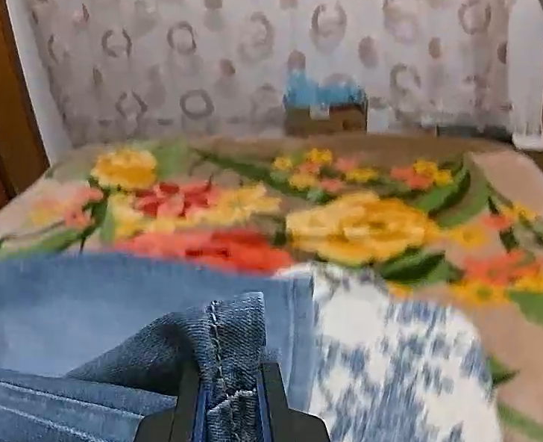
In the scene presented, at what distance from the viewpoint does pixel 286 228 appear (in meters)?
0.849

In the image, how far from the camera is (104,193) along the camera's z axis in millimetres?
1020

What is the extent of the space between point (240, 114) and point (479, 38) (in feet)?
3.575

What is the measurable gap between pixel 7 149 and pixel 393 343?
127.4cm

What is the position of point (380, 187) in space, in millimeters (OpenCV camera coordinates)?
(229, -73, 973)

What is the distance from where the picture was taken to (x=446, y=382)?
370 millimetres

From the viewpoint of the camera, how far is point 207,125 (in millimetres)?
2046

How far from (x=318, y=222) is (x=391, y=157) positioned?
0.351m

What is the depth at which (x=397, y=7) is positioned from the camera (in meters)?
1.718

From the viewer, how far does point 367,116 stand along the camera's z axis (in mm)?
1925

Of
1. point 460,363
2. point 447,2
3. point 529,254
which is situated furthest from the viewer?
point 447,2

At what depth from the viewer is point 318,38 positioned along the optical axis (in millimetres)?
1823

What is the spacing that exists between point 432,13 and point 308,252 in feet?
4.687

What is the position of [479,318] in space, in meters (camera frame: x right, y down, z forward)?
(0.291, 0.129, 0.596)

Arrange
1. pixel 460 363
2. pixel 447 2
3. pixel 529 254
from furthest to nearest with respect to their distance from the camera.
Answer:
pixel 447 2, pixel 529 254, pixel 460 363

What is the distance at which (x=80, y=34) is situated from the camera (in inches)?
75.07

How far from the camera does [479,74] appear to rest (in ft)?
5.864

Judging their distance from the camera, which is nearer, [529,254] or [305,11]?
[529,254]

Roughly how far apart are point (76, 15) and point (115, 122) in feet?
1.805

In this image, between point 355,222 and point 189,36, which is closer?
point 355,222

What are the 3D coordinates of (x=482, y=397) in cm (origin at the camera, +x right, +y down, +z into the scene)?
(18.1, 14.4, 34.9)

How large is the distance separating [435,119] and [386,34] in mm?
412

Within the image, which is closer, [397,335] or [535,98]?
[397,335]
